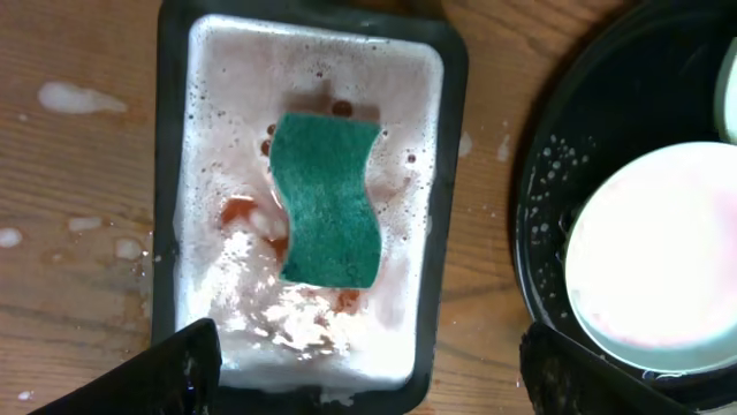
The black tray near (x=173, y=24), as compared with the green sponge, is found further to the left in the image.
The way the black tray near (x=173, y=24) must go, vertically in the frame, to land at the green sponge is down.
